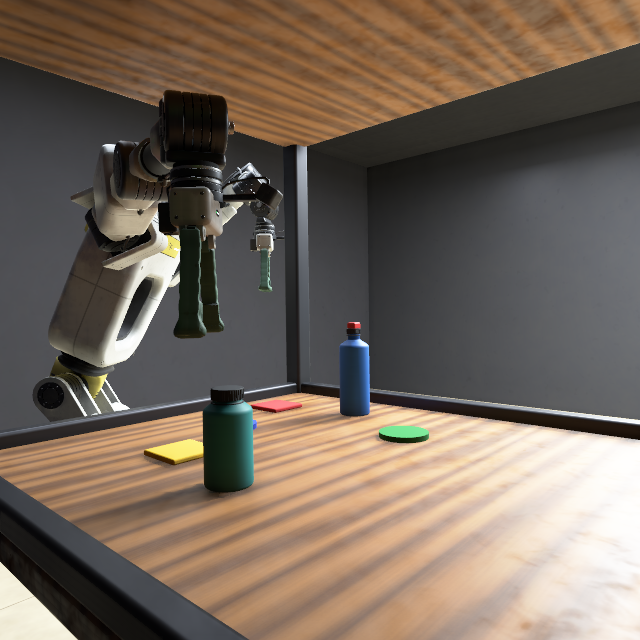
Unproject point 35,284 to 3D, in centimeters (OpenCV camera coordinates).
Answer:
(-212.0, -26.5, 375.7)

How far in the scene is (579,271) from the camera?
5097 millimetres

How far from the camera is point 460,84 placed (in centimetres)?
103.4

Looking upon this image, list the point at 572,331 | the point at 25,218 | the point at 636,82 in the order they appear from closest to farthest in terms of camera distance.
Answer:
the point at 25,218 → the point at 636,82 → the point at 572,331

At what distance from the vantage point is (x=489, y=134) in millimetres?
5577

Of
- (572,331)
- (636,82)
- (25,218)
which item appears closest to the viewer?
(25,218)

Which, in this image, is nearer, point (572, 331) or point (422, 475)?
point (422, 475)

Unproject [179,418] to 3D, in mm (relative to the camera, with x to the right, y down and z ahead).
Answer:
(-307, 215, 1100)

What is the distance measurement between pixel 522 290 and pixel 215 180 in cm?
540.2

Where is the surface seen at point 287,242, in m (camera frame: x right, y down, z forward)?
(-0.091, -0.218, 1.418)

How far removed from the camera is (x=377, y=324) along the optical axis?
22.232 feet

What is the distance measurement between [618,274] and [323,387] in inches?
180.27

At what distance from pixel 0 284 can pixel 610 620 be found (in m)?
4.091

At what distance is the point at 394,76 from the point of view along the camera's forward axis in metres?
0.993

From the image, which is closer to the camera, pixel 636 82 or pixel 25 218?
pixel 25 218

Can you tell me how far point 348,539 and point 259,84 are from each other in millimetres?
877

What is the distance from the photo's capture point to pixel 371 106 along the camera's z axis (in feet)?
3.739

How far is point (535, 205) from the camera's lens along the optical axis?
536.6 cm

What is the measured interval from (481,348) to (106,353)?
504.2 centimetres

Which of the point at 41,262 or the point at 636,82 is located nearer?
the point at 41,262

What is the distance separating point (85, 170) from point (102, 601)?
4.262m

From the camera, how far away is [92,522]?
56.4 cm

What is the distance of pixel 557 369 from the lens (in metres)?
5.263
